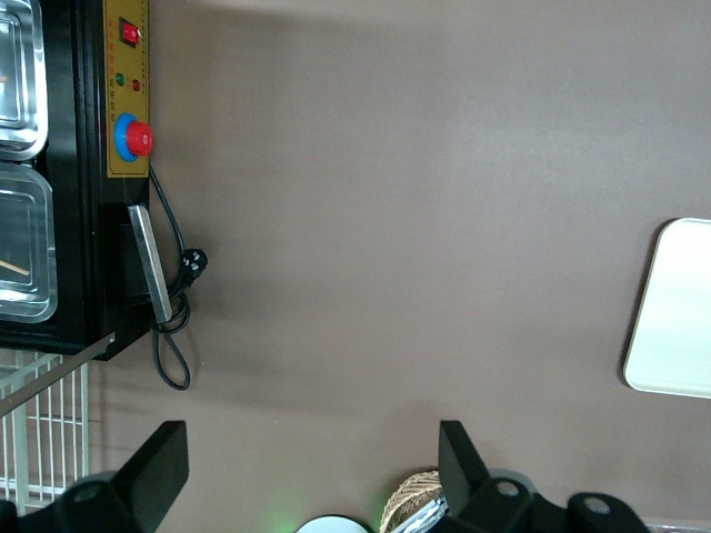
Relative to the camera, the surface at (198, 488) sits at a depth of 0.70 metres.
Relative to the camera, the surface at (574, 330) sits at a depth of 0.62 metres.
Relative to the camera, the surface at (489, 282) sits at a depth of 0.61 metres.
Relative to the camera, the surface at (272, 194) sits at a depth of 0.60 metres.
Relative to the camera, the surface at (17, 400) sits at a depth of 0.42 metres.
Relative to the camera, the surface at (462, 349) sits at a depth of 0.64 metres.
